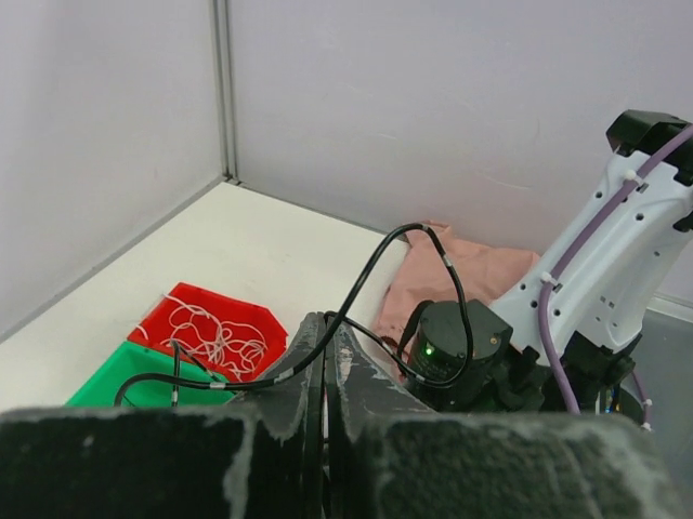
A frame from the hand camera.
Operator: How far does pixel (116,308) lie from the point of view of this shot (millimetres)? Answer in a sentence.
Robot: I'd say 719 millimeters.
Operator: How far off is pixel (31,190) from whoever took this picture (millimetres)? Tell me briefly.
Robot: Somewhere near 648 millimeters.
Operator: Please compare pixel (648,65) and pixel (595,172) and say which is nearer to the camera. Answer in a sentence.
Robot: It looks like pixel (648,65) is nearer.
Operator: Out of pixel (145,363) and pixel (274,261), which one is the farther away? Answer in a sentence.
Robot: That would be pixel (274,261).
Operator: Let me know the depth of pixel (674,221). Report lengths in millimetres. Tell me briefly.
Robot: Estimated at 359 millimeters.
